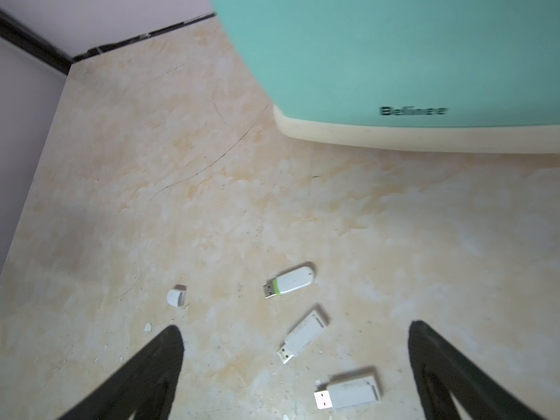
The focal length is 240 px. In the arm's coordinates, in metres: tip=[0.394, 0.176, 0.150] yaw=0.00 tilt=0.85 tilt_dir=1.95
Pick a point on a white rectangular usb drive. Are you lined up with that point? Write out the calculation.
White rectangular usb drive: pixel (308, 330)
Spot straight below the gripper: (352, 307)
Error right in the image ≈ -0.041 m
Error up in the image ≈ -0.020 m
Image right, in the arm's axes = (cos(yaw), sin(yaw)) = (cos(0.00), sin(0.00)) = (1.000, 0.000)
Image up, in the arm's axes = (-sin(yaw), cos(yaw)) = (0.000, 1.000)
Move = error right × image right + error up × image up = -0.041 × (1.000, 0.000) + (-0.020) × (0.000, 1.000) = (-0.041, -0.020) m
New position = tip + move = (0.394, 0.176) + (-0.041, -0.020) = (0.353, 0.156) m
Length of the move = √((-0.041)² + (-0.020)²) = 0.046 m
Lined up (within 0.02 m)? 0.046 ≥ 0.02, so no
